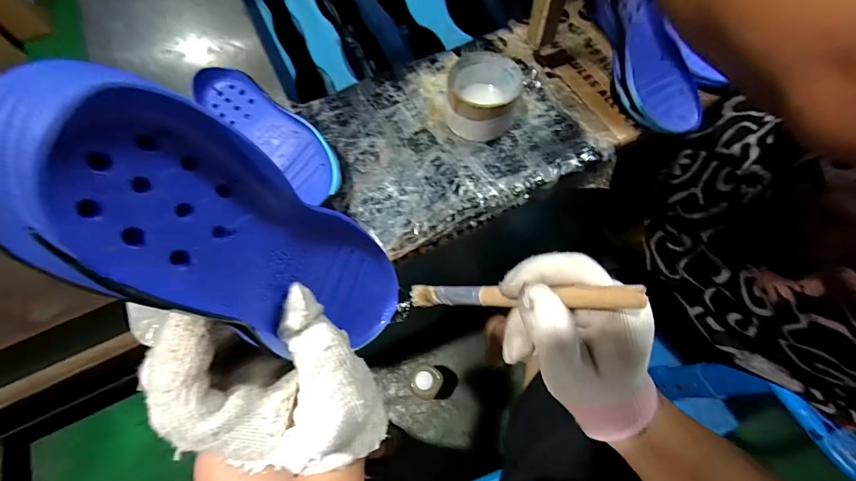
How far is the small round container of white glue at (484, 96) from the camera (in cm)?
41.6
